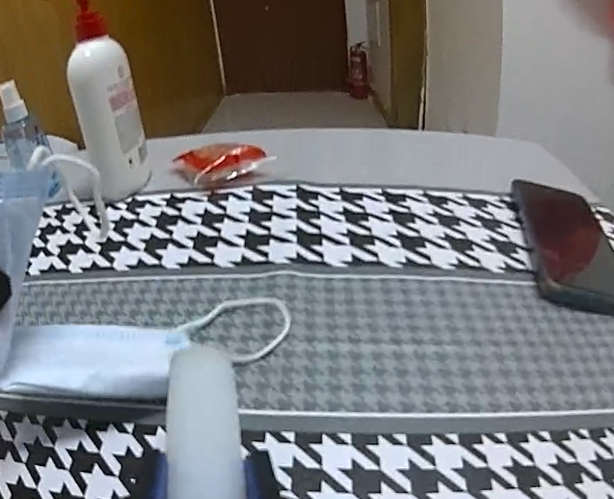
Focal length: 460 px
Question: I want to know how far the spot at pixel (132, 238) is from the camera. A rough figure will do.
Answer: 33cm.

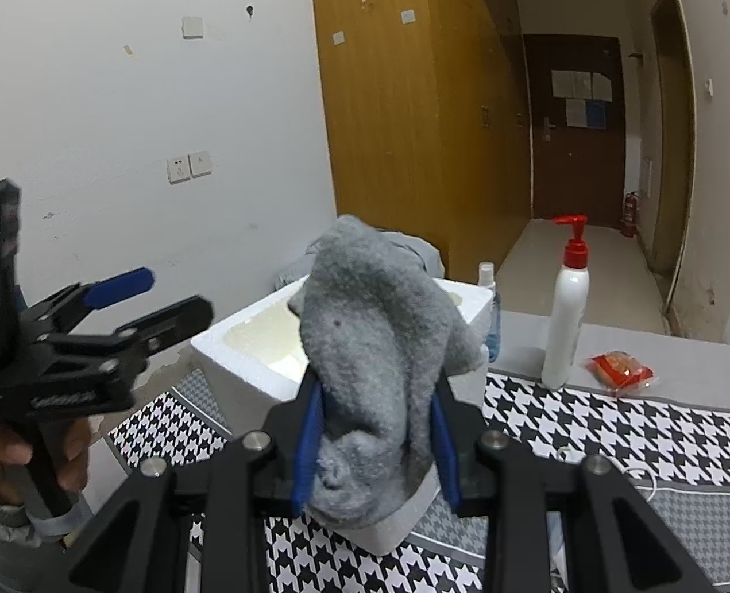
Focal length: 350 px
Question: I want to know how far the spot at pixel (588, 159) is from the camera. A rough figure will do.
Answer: 290cm.

